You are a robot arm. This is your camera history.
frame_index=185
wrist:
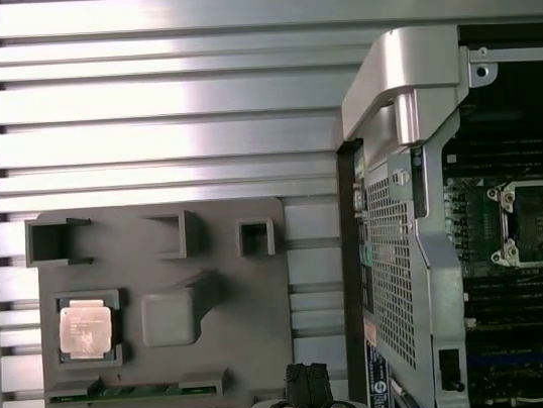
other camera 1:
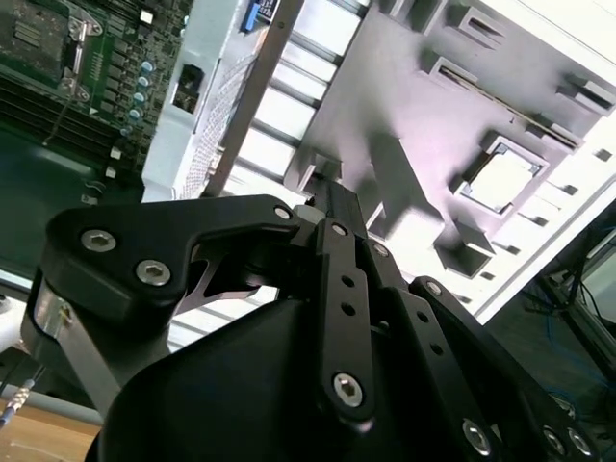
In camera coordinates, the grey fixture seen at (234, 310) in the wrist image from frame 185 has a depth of 349 mm.
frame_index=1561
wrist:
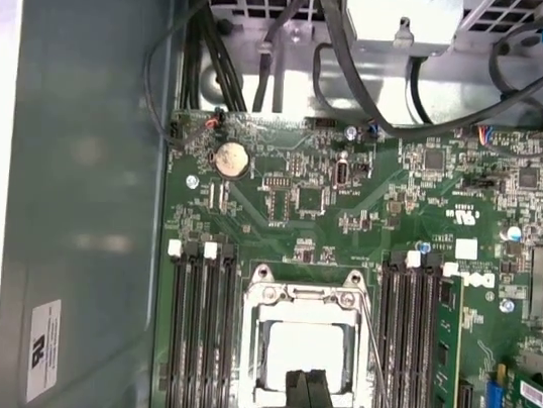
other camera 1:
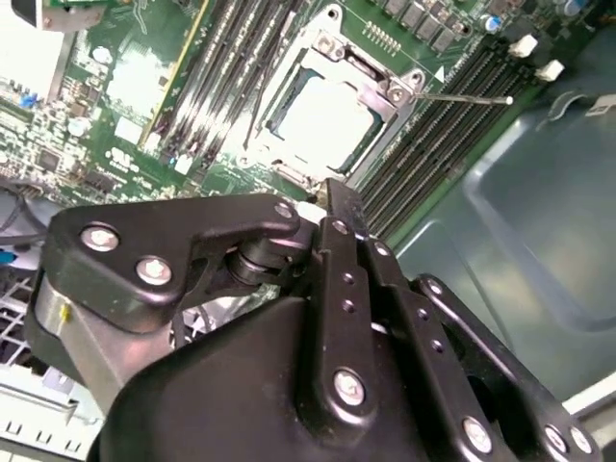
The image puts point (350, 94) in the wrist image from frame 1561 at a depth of 262 mm.
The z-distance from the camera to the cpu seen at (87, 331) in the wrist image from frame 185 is 332 mm.
